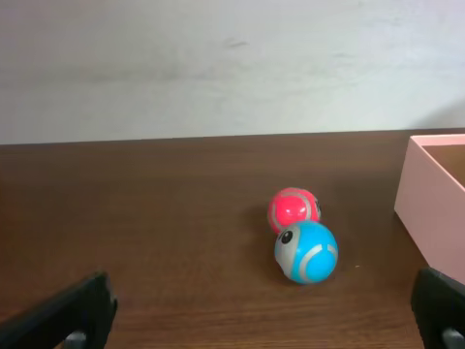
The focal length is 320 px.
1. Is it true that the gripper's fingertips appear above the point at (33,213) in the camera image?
no
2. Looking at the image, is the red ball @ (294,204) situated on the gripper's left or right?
right
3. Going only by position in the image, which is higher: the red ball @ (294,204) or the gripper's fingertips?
the red ball @ (294,204)
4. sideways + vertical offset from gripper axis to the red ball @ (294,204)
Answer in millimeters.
right by 30, then down by 101
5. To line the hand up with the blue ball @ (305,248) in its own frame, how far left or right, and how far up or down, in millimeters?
right by 35, then down by 107
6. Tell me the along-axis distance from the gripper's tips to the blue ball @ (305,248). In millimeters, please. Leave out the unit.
148
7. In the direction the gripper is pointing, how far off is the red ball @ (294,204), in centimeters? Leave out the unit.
21.3
